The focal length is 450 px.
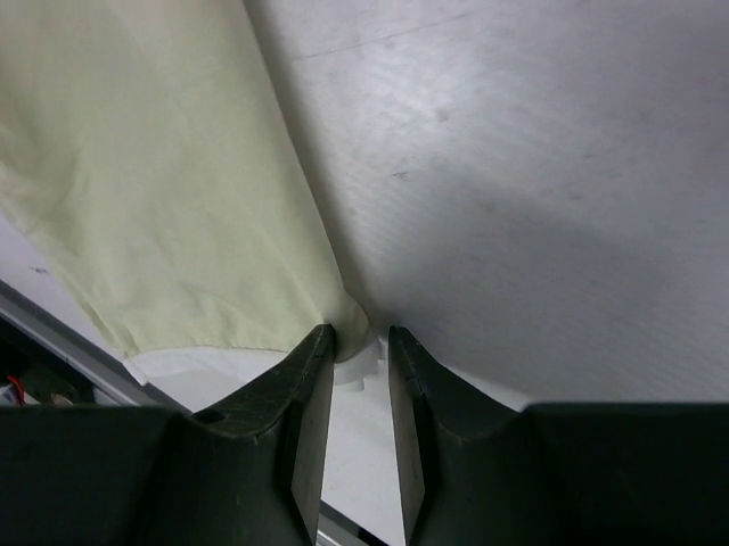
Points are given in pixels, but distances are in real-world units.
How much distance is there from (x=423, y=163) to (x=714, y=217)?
0.064m

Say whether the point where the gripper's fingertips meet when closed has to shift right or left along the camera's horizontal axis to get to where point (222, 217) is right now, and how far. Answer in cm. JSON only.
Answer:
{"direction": "left", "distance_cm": 4.7}

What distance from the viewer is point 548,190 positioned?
10.5 cm

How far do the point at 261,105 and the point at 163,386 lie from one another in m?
0.190

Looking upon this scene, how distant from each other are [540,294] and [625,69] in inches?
2.22

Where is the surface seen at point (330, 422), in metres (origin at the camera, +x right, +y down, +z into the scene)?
(-0.014, 0.066, 0.196)

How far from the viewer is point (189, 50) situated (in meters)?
0.130

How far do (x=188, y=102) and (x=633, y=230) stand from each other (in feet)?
0.430

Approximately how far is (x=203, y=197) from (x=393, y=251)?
0.246 ft

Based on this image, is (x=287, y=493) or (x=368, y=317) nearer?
(x=287, y=493)

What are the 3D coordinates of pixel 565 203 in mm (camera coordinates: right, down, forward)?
(48, -16, 104)

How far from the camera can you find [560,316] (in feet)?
0.395

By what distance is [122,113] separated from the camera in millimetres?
159

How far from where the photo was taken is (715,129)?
8.5cm

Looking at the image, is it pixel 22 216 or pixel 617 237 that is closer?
pixel 617 237

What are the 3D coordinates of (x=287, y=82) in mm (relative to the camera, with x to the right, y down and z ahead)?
(-20, -51, 120)

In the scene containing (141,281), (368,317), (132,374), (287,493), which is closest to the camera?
(287,493)

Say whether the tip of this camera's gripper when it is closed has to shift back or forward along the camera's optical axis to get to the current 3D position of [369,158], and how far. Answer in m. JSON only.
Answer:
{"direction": "back", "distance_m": 0.028}

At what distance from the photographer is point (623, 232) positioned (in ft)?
0.335

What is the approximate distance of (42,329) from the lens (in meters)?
0.292

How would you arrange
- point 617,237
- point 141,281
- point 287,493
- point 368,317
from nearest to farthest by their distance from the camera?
point 287,493 → point 617,237 → point 368,317 → point 141,281

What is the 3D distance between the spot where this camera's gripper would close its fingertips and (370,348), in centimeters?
1.5

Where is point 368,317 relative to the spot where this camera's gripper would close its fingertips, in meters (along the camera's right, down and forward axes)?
(0.005, -0.003, 0.004)

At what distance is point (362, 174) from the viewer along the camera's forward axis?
125 mm

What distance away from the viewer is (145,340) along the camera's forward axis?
8.96 inches

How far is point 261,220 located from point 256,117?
0.113 ft

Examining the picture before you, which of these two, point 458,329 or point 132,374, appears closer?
point 458,329
